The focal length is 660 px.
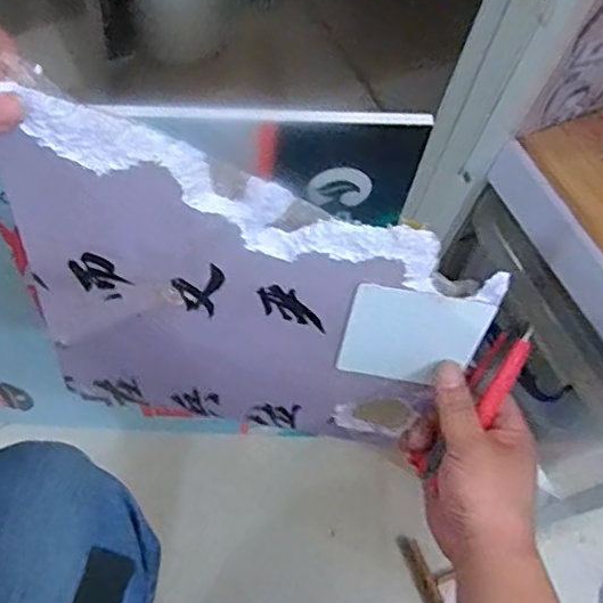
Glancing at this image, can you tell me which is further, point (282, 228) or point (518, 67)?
point (518, 67)

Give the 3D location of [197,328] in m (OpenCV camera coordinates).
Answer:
(-0.079, 0.021, 0.494)

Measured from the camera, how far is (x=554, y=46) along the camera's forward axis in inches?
21.31

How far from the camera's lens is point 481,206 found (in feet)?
2.515

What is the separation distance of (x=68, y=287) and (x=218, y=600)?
0.516 metres

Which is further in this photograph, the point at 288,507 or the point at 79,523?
the point at 288,507

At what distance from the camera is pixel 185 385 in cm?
56.1

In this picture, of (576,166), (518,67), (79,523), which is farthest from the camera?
(576,166)

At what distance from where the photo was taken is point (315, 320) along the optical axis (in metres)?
0.470

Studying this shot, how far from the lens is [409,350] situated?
482 millimetres

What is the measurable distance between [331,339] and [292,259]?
0.084 m

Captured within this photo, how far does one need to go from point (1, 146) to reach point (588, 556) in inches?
34.17

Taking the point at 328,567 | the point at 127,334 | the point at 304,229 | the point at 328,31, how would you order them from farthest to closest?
the point at 328,31 → the point at 328,567 → the point at 127,334 → the point at 304,229

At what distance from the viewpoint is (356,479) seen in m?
0.884

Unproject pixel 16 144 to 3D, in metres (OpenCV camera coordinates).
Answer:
(-0.167, -0.092, 0.370)

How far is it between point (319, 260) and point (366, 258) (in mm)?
29

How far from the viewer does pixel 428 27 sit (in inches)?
53.65

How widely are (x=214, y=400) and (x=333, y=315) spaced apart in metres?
0.162

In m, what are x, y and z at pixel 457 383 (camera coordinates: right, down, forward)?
(0.108, 0.057, 0.475)

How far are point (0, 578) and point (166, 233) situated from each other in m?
0.253

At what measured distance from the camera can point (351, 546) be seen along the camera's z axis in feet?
2.810

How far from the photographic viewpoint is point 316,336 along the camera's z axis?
48.2cm

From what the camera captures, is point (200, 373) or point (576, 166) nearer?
point (200, 373)
